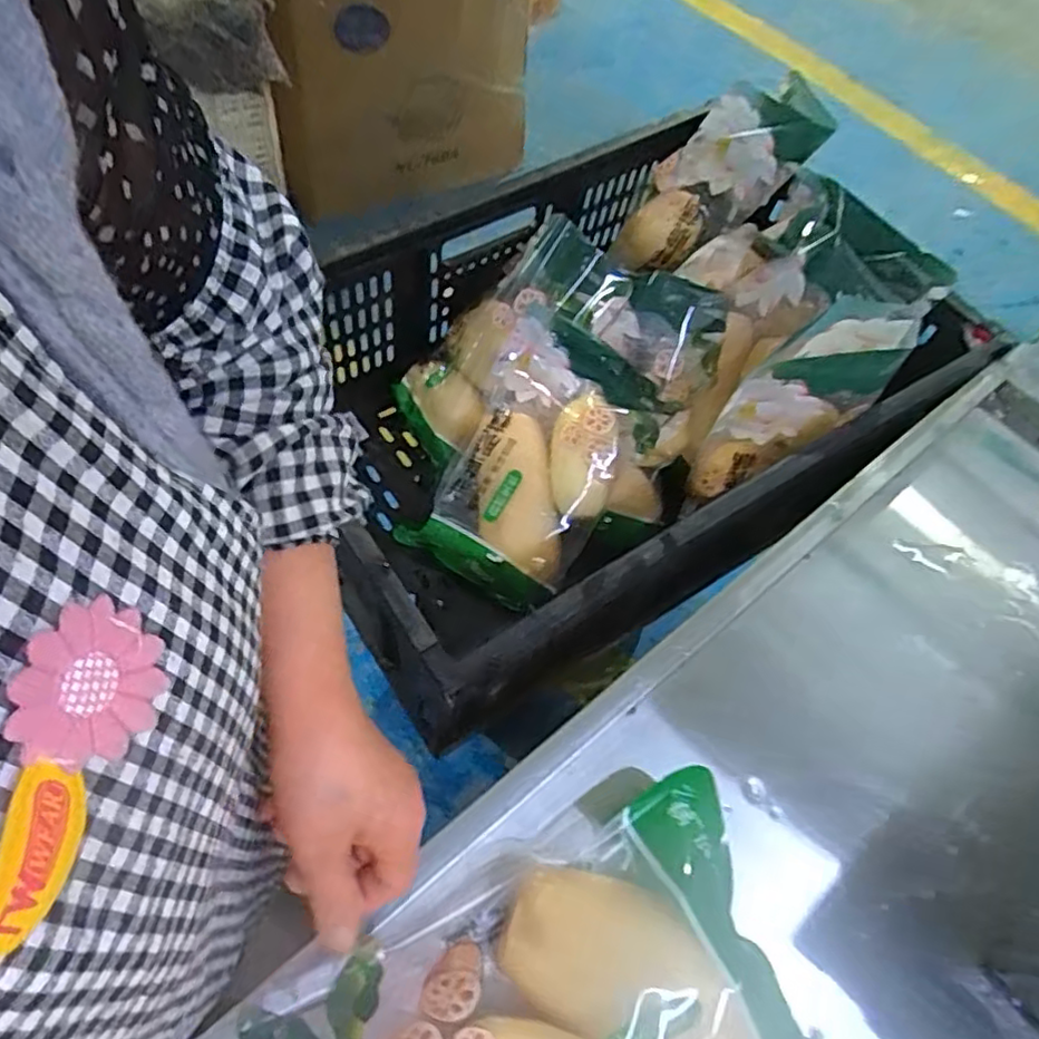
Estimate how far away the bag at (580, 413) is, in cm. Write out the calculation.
Endpoints: (671, 273), (504, 605)
Physical size ~ 37.1 cm
Size in the image = sqrt((671 - 504)**2 + (605 - 273)**2) = 372 px
Focal length ~ 710 px
Distance = focal length * physical size / size in the image = 710 * 37.1 / 372 = 70.8 cm
